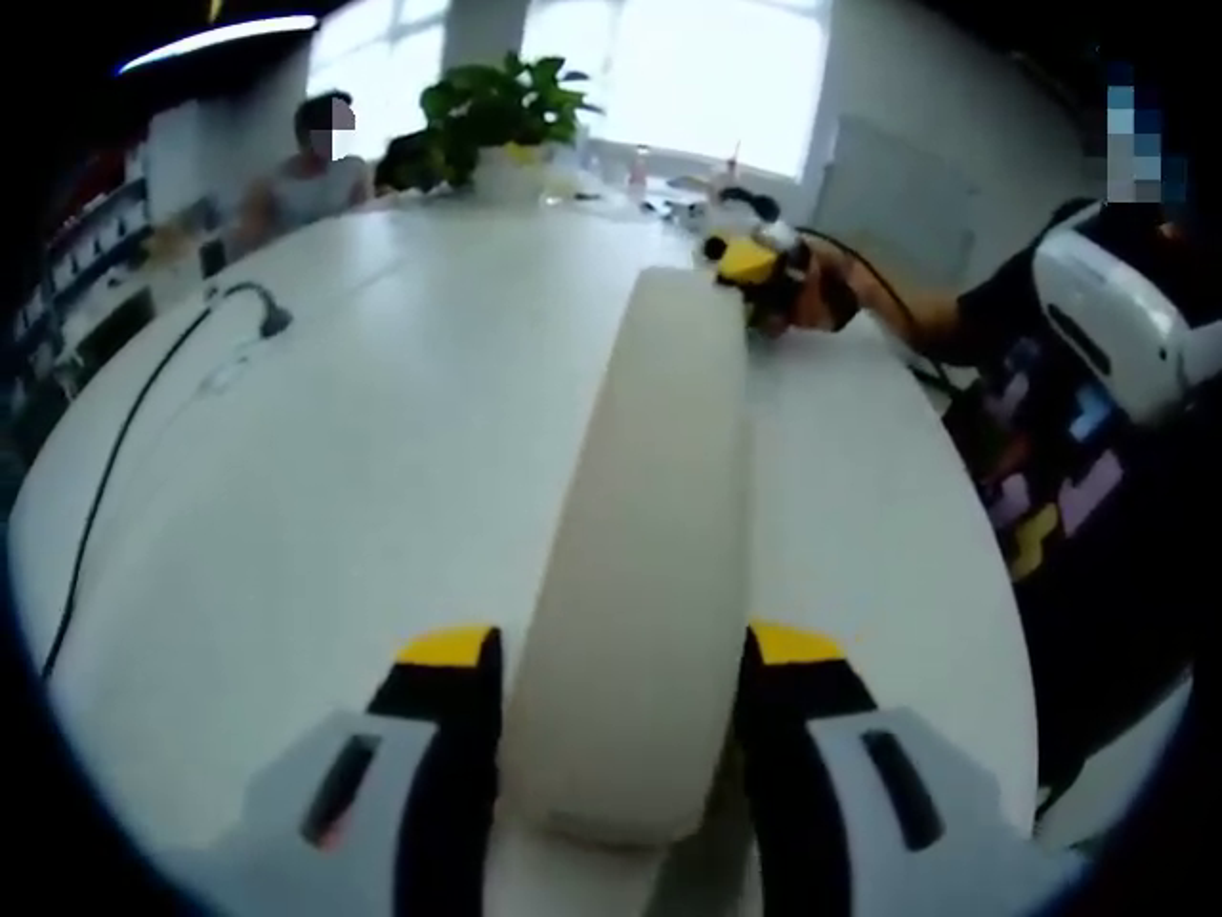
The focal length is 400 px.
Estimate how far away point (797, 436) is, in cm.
21.9
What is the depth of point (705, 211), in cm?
61.6
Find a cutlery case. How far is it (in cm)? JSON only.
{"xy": [640, 554], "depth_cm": 10.3}
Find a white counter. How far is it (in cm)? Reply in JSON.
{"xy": [325, 497], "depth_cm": 14.6}
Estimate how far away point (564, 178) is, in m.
0.70
